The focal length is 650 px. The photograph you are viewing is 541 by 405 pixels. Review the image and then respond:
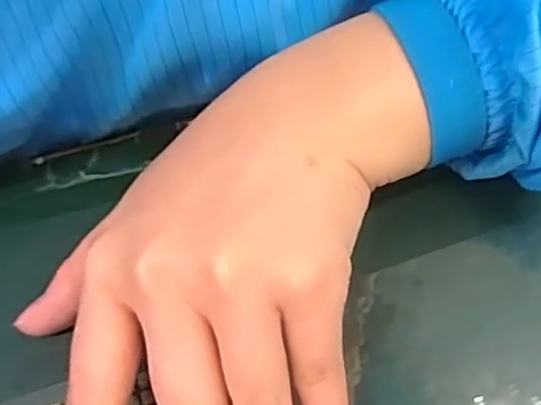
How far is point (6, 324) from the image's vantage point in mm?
242

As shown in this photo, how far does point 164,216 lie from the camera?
0.603ft

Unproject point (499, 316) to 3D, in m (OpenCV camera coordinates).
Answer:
(0.078, 0.039, 0.211)

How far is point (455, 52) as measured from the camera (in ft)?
0.627

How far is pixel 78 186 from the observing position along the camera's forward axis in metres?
0.259

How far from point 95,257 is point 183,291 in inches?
1.18

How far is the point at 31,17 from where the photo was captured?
0.202m

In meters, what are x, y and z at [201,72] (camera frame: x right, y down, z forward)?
(-0.023, -0.045, 0.231)

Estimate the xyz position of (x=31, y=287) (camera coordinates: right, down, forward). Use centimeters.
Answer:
(-8.4, 3.1, 24.7)

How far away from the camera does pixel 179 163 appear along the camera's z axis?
7.76 inches

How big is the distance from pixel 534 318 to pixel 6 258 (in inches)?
7.49

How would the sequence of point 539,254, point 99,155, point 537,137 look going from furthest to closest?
1. point 99,155
2. point 539,254
3. point 537,137

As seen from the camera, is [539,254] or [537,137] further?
[539,254]

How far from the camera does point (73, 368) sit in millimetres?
195

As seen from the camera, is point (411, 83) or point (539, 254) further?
point (539, 254)

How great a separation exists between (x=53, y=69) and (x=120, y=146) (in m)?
0.056

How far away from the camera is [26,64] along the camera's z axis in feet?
0.693

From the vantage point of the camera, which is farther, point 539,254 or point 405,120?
point 539,254

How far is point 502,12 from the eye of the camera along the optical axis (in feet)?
0.598

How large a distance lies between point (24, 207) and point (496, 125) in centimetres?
17.5

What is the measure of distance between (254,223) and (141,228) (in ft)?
0.106

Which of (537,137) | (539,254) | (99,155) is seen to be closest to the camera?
(537,137)

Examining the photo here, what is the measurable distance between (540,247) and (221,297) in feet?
0.393
